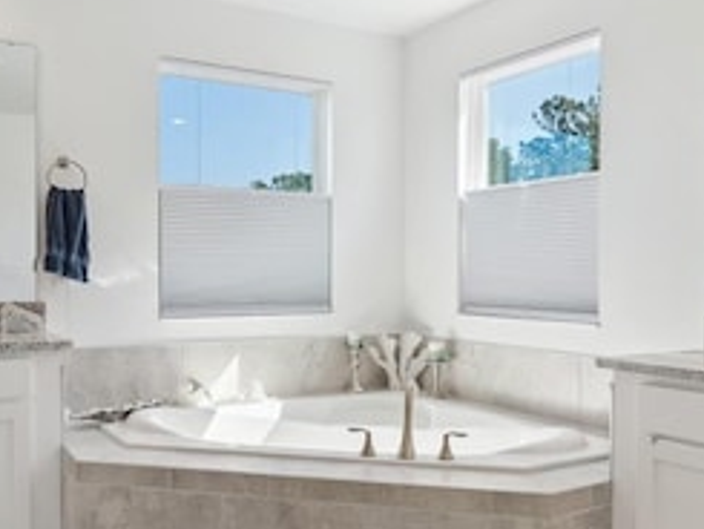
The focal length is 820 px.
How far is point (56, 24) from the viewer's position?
3.44 meters

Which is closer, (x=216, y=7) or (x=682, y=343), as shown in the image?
(x=682, y=343)

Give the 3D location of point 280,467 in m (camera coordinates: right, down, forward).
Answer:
(-0.23, 0.64, 2.64)

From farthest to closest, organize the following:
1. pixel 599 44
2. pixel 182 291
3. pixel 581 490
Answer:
1. pixel 182 291
2. pixel 599 44
3. pixel 581 490

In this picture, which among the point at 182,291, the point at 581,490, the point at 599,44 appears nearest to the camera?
the point at 581,490

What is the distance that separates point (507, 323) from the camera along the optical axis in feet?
12.2

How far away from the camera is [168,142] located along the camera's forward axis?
3.77m

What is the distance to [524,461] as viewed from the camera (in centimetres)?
260

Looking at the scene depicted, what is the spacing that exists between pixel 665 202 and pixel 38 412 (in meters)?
2.36

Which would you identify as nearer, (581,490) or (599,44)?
(581,490)

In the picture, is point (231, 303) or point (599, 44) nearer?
point (599, 44)

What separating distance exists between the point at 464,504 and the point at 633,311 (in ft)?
3.62

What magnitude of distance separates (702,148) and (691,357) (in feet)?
2.48

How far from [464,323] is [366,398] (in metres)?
0.59

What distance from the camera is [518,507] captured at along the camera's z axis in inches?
94.1

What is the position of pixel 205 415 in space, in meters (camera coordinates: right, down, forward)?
(-0.62, 0.64, 3.53)

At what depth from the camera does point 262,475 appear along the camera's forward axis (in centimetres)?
258

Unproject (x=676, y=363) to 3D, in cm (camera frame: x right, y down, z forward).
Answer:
(93, 28, 235)

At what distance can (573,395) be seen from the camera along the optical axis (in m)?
3.33

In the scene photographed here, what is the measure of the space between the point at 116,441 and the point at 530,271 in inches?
73.1

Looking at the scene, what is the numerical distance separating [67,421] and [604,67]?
8.32 feet

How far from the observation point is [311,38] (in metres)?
4.07

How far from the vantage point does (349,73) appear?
4.19 meters
